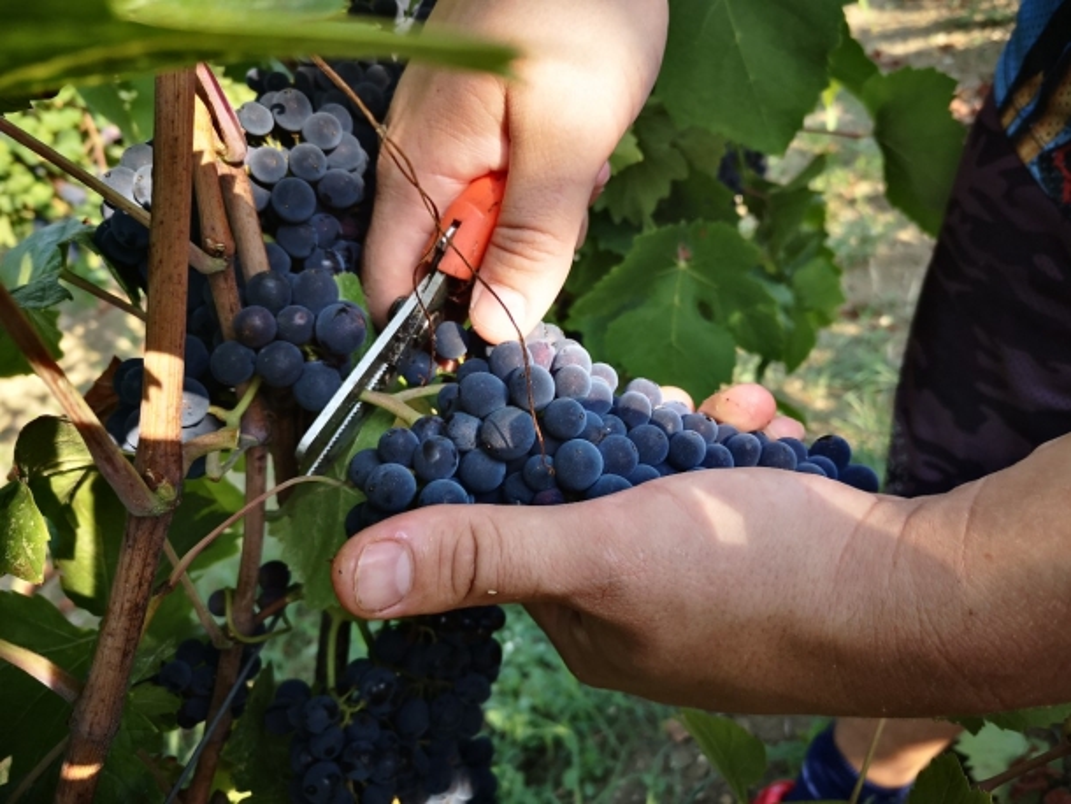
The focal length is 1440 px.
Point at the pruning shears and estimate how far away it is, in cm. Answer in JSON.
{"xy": [409, 320], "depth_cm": 46.8}
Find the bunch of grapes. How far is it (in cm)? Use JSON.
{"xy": [557, 434], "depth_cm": 43.5}
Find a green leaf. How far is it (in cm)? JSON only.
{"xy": [323, 520], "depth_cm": 47.2}
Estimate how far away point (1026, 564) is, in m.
0.425
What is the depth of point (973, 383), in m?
0.689
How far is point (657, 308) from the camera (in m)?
0.663
